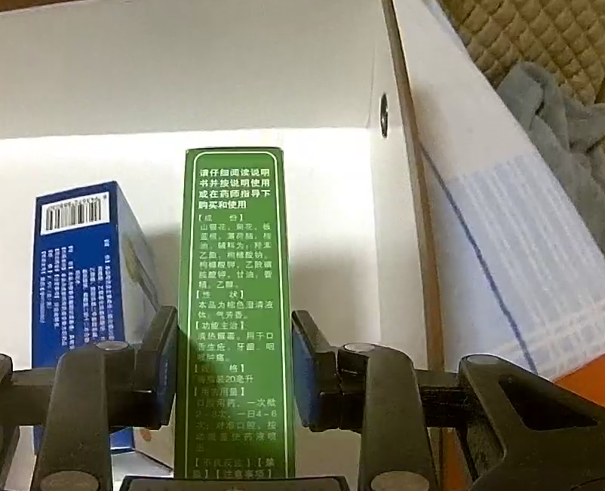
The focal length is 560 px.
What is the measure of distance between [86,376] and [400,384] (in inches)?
1.94

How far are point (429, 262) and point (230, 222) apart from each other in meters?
0.059

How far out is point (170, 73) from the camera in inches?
11.13

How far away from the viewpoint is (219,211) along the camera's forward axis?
0.469ft

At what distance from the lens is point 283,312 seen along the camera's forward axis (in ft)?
0.434

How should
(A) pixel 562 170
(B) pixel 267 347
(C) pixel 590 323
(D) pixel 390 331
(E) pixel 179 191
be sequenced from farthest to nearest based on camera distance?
(A) pixel 562 170 > (E) pixel 179 191 > (C) pixel 590 323 > (D) pixel 390 331 > (B) pixel 267 347

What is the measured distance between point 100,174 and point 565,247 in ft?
0.880

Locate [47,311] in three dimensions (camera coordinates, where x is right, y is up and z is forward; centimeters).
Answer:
(-9.9, -2.8, 20.4)

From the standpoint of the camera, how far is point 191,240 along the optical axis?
139 mm

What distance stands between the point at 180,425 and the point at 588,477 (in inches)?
3.41

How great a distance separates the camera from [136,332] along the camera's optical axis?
215mm

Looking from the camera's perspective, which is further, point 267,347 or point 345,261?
point 345,261

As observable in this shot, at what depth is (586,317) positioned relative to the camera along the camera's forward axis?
0.873ft

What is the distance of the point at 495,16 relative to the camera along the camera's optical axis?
0.562 metres

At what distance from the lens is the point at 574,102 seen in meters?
0.607

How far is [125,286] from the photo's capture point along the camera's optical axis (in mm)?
216

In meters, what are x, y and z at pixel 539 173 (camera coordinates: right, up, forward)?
(0.140, 0.039, 0.308)

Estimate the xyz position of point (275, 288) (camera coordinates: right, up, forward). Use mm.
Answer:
(-6, -10, 135)

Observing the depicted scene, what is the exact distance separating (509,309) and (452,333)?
0.033 metres

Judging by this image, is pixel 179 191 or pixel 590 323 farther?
pixel 179 191

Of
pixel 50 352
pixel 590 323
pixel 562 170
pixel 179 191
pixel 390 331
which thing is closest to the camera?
pixel 50 352

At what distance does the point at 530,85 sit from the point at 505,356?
43.5 cm

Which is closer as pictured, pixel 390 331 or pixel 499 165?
pixel 390 331
